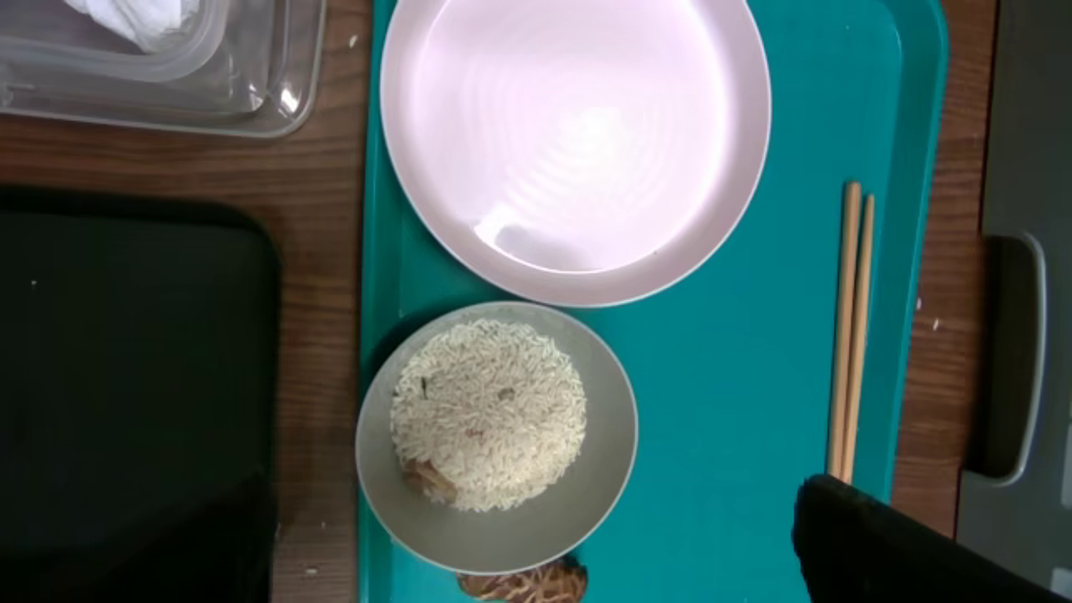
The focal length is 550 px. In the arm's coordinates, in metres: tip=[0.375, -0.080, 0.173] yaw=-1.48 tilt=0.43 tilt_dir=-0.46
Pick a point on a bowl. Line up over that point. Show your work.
Bowl: at (489, 543)
Going straight down, the gripper lands at: (452, 343)
Error right in the image: about 0.015 m
Error up in the image: about -0.092 m
Image right, in the arm's axes = (cos(yaw), sin(yaw)) = (cos(-1.48), sin(-1.48)) = (0.091, -0.996)
Image up, in the arm's axes = (-sin(yaw), cos(yaw)) = (0.996, 0.091)
Move = error right * image right + error up * image up = 0.015 * (0.091, -0.996) + (-0.092) * (0.996, 0.091) = (-0.090, -0.023) m
Goal = tip + move = (0.375, -0.080) + (-0.090, -0.023) = (0.285, -0.103) m
Distance to move = sqrt((-0.090)^2 + (-0.023)^2) = 0.093 m
Lined up before moving (within 0.02 m)? 0.093 >= 0.02, so no
